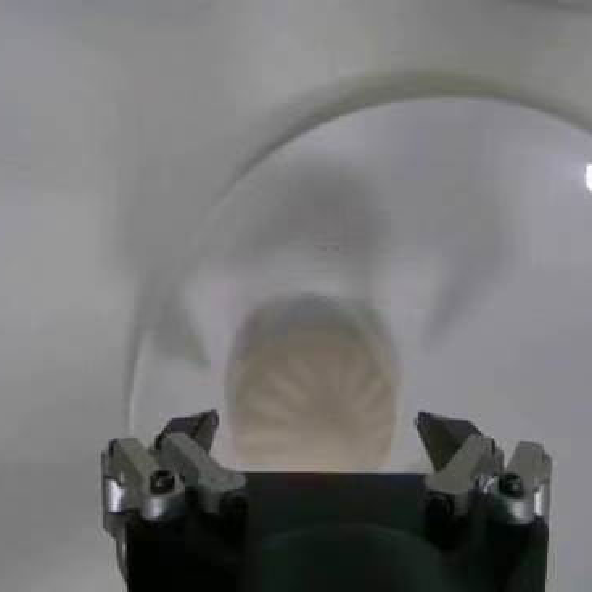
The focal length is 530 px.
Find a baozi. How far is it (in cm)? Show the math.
Position in the image: (312, 377)
Edges: (227, 394), (394, 394)
Size in pixels = 394 - 227 = 167 px
True size: about 8.6 cm
Distance from the camera = focal length * true size / size in pixels = 530 * 8.6 / 167 = 27.3 cm
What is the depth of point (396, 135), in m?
0.255
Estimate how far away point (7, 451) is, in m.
0.258
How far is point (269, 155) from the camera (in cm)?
27.0
